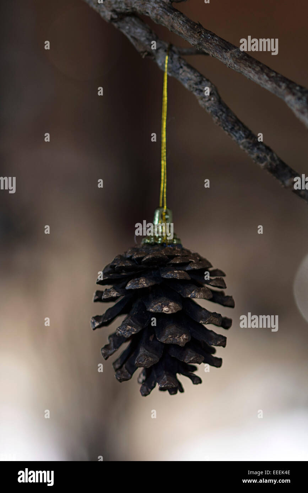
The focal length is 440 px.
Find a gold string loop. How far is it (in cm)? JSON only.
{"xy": [163, 140], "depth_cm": 17.8}
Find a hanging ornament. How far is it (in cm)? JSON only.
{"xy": [162, 303], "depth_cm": 14.1}
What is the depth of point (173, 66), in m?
0.170
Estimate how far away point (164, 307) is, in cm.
14.0
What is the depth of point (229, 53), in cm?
13.9
